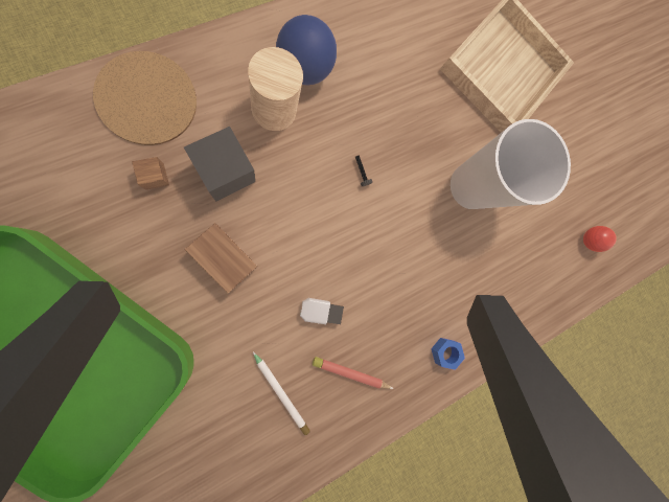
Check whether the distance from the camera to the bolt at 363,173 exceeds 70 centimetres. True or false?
False.
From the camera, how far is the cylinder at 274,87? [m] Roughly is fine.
Estimated at 0.33 metres.
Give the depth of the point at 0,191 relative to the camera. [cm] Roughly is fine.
Roughly 34 centimetres.
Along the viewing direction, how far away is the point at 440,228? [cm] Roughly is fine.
Depth: 44 centimetres.
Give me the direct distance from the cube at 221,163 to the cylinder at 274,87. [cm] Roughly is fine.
Somewhere around 9 centimetres.
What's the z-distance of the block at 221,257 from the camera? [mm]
I'd estimate 359 millimetres.
